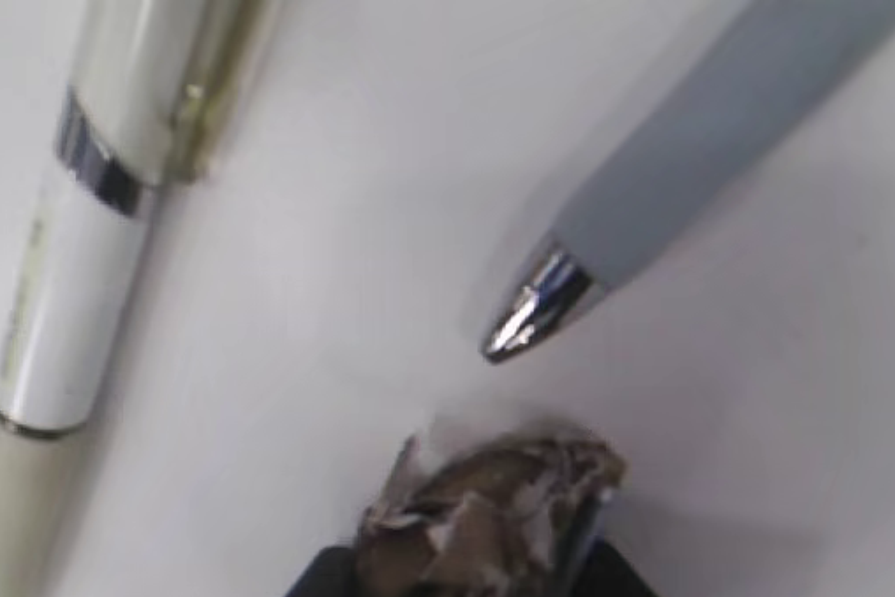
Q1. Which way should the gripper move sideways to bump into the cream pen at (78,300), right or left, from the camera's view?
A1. Left

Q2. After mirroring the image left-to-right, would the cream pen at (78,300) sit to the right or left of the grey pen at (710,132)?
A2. Right

